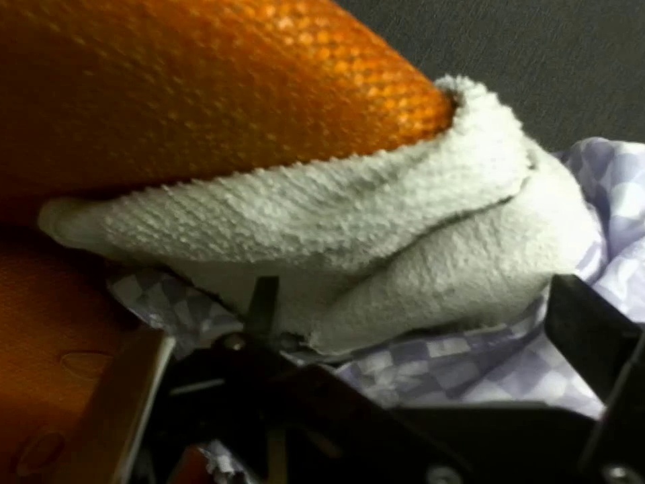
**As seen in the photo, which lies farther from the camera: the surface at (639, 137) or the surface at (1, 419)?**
surface at (639, 137)

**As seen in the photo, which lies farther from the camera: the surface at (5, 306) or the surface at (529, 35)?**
surface at (529, 35)

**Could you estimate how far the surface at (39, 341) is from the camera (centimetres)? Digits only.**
44.1

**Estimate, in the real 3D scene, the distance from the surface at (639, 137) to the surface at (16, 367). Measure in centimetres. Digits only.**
128.4

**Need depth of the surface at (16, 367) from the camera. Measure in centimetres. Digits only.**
43.9

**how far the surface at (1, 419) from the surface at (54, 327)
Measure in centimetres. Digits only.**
9.5

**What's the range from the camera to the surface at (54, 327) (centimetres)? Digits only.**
44.3

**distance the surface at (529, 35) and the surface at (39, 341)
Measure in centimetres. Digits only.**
99.1

